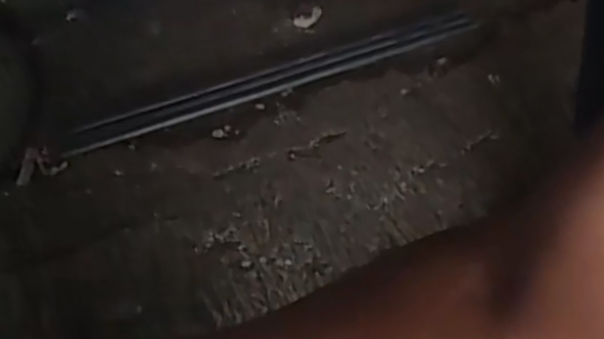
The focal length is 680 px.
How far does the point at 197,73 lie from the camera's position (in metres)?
0.848

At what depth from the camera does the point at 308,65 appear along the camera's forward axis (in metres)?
0.793

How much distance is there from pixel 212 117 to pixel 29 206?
0.203 m

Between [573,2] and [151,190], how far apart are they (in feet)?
1.814

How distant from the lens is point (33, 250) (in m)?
0.634

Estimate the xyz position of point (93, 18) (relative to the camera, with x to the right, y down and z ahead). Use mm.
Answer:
(-268, -194, 884)

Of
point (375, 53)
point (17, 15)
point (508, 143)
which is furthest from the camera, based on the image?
point (17, 15)

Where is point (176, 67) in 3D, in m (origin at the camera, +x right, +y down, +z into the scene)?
(-0.154, -0.125, 0.842)

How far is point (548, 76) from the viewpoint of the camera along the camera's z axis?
0.753m

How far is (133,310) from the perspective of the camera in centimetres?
59.4

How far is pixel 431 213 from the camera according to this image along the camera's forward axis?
0.647 m

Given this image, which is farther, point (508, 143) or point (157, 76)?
point (157, 76)

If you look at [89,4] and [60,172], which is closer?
[60,172]

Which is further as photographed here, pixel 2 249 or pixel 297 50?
pixel 297 50

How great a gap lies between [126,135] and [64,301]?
0.676 ft

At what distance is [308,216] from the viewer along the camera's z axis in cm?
64.9

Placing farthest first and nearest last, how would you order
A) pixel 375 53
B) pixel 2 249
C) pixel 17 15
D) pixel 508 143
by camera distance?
pixel 17 15 → pixel 375 53 → pixel 508 143 → pixel 2 249

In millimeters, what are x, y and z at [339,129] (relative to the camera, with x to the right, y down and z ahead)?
(40, -43, 717)

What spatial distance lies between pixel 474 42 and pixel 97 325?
0.523 m

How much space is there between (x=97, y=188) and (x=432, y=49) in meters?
0.409

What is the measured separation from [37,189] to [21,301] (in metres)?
0.134

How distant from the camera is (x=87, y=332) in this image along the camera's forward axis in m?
0.578

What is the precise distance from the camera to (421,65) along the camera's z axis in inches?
30.72
